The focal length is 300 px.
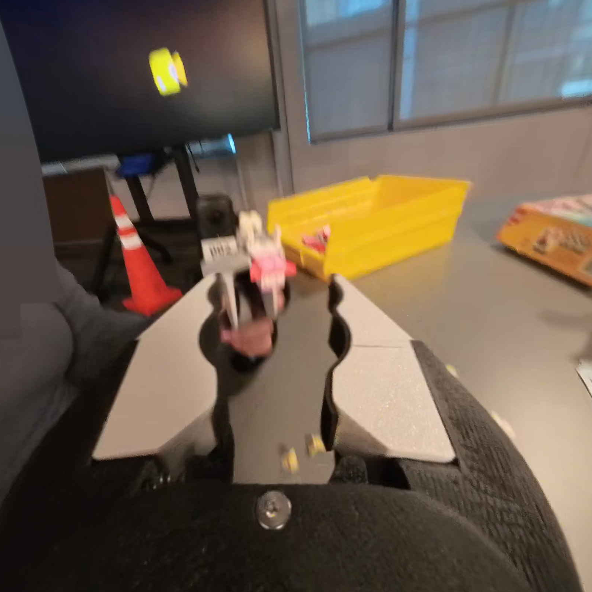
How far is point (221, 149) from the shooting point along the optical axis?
2994 mm

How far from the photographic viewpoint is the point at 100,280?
6.598ft

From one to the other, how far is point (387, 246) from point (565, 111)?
9.592ft

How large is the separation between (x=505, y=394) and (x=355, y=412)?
264 mm

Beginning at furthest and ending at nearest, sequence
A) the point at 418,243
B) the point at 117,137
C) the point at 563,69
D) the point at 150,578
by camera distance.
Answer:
the point at 563,69, the point at 117,137, the point at 418,243, the point at 150,578

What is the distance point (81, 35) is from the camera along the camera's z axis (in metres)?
1.43

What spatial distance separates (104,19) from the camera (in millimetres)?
1377

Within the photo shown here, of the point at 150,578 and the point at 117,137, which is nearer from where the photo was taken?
the point at 150,578

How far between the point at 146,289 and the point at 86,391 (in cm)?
199.4

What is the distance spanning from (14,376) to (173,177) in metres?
3.40

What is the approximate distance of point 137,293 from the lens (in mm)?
1848

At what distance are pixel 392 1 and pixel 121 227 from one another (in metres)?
2.57

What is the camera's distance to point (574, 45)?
227.7cm

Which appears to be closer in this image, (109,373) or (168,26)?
(109,373)

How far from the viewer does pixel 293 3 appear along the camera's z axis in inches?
93.56

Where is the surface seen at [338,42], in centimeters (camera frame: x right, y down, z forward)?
(32.7, -204.3, 248.7)

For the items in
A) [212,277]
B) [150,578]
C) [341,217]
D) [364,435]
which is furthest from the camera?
[341,217]

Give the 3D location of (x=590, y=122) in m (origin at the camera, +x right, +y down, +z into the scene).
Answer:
(2.149, -1.273, 2.380)

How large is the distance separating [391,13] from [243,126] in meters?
1.84

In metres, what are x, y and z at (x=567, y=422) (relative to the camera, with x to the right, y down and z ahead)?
(0.206, 0.097, 0.241)

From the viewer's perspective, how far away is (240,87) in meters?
1.40

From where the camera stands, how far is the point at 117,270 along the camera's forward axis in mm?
2567

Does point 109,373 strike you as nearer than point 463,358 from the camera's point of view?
Yes
